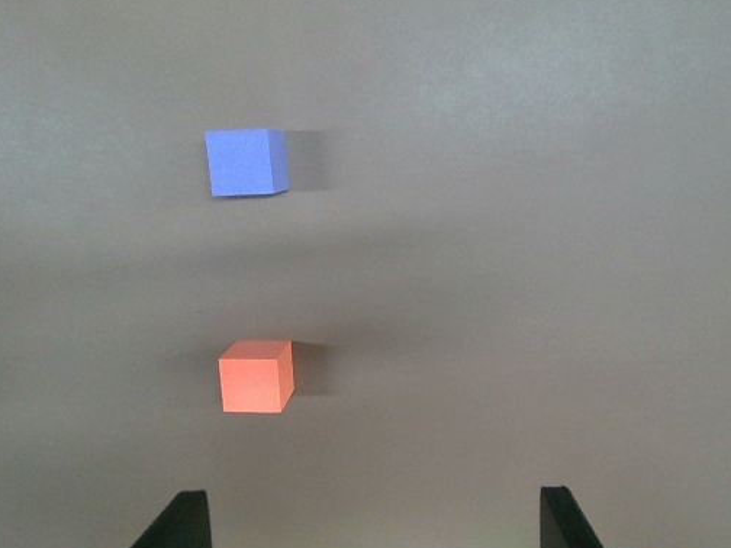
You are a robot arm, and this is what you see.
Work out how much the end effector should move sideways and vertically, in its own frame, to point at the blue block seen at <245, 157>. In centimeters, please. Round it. In the gripper's own frame, pointing the fingers straight at the blue block seen at <245, 157> calls for a shift of 14cm left and 14cm up.
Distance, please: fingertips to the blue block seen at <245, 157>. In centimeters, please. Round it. The distance separating the blue block seen at <245, 157> from the fingertips is 43cm.
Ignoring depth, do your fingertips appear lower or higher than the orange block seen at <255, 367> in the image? In the image, the fingertips appear lower than the orange block seen at <255, 367>.
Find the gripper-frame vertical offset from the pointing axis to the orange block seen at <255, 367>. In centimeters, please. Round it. The TCP, moving up or down in the tool frame to center on the orange block seen at <255, 367>, needs to go 6cm down.
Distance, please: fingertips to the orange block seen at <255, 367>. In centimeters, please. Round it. The distance separating the orange block seen at <255, 367> from the fingertips is 44cm.
